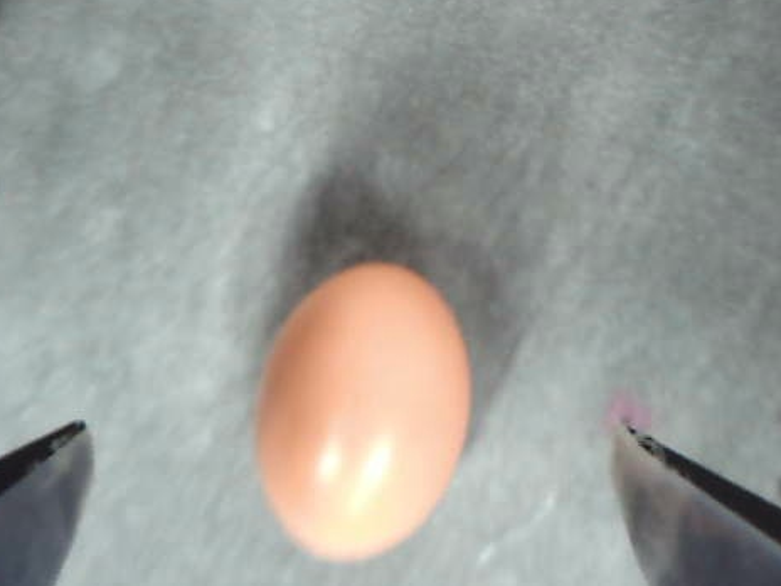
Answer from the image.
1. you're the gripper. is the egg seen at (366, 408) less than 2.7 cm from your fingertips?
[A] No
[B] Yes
[B] Yes
